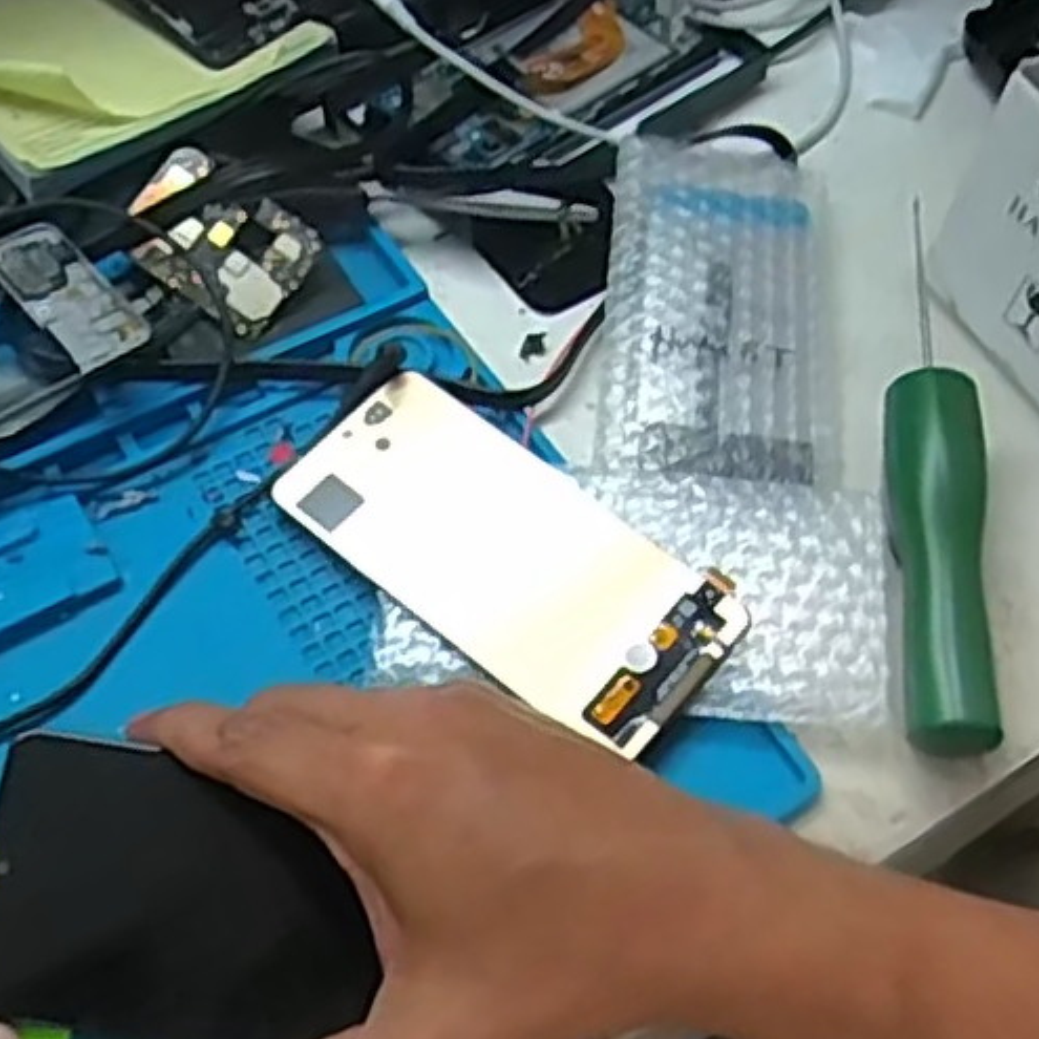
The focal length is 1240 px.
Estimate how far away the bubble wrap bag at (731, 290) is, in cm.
49.0
